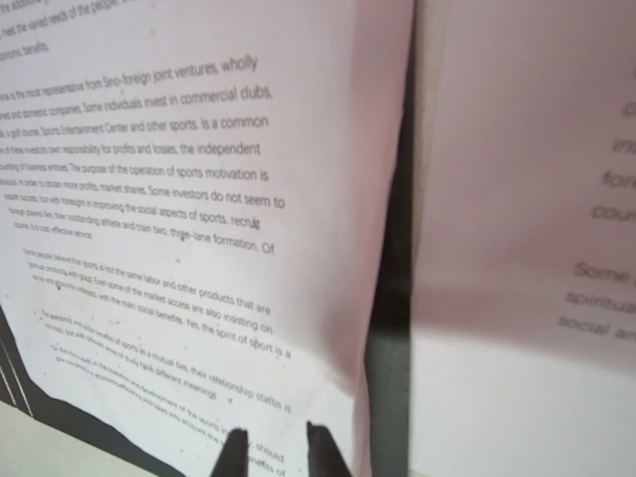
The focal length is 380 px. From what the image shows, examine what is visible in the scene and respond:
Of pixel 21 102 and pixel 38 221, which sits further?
pixel 38 221

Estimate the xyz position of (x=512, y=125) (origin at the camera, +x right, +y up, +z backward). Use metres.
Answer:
(0.040, 0.022, -0.084)

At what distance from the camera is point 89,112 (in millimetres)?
118

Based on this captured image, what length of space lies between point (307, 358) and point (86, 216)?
9.9cm

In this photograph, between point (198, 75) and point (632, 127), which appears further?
point (198, 75)

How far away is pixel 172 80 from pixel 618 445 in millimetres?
147

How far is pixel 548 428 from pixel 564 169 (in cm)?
6.6

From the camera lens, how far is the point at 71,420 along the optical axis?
21.6cm

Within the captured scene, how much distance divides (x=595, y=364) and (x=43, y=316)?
22.6cm

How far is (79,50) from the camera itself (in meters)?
0.111

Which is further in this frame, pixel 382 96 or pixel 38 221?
pixel 38 221

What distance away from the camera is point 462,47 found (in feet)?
0.267

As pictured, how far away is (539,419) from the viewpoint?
10.9cm

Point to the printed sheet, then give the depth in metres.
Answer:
[163,162], 0.115 metres

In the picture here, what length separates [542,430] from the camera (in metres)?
0.110

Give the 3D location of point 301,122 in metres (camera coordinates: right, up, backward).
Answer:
(-0.005, 0.028, -0.096)

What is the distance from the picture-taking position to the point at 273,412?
142mm

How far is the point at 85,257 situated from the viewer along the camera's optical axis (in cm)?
14.7
